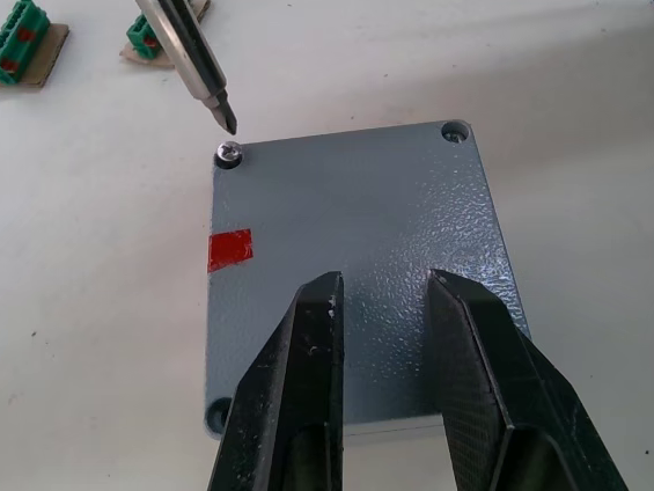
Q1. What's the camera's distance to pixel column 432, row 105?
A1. 0.209 metres.

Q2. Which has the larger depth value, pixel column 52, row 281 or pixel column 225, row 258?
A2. Pixel column 52, row 281.

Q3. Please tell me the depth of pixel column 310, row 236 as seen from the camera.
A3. 0.112 metres.

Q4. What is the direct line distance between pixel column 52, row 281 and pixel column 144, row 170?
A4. 0.059 metres.

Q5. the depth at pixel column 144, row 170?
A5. 0.206 metres.

